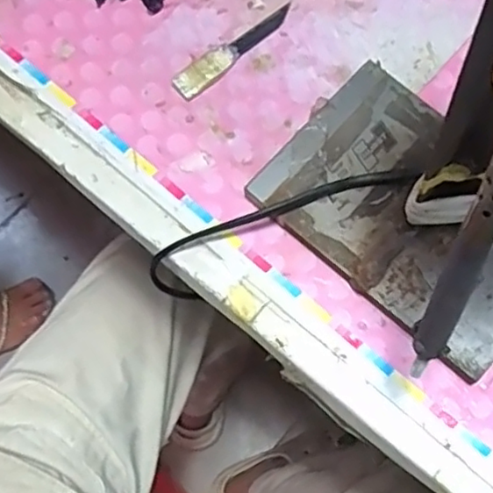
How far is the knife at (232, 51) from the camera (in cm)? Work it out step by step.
Edge pixels: (177, 92), (290, 3)
Physical span parallel to the image plane ≈ 7.8 cm
Apparent span = √((290 - 177)² + (92 - 3)²) = 144 px
Focal length ≈ 630 px
Distance = focal length · physical span / apparent span = 630 · 7.8 / 144 = 34.1 cm
